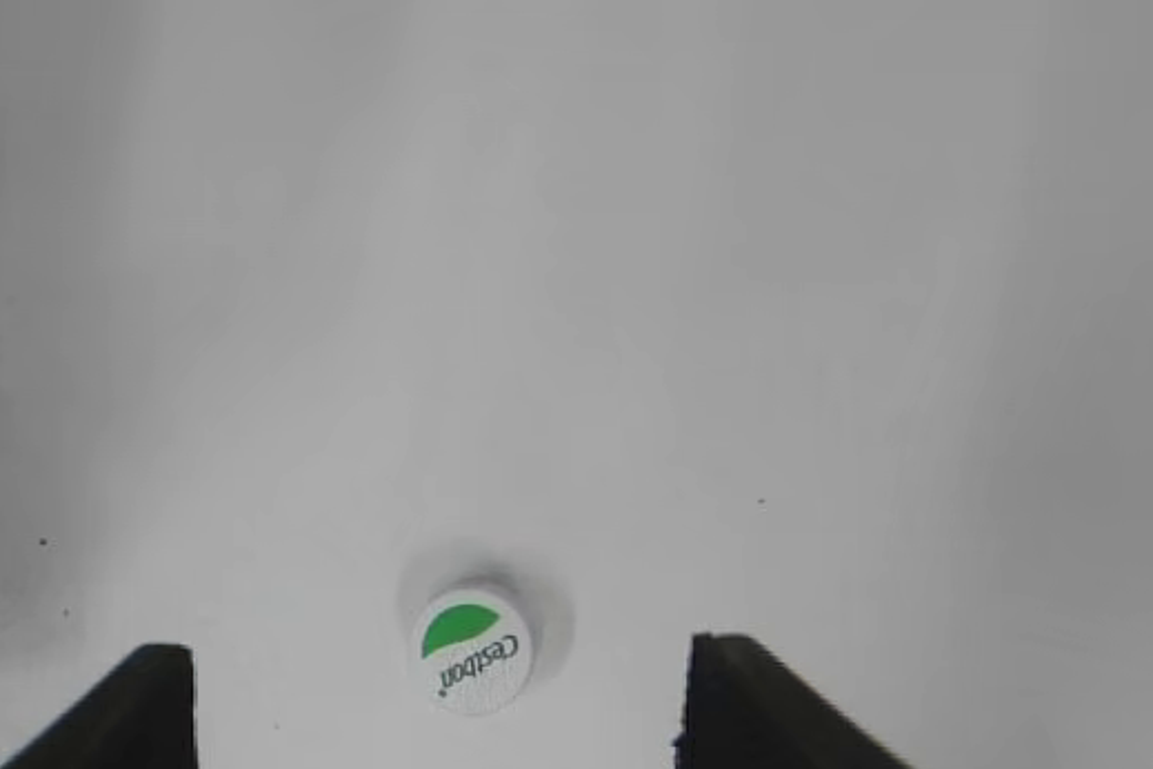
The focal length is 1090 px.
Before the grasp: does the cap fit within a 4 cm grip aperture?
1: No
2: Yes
2: Yes
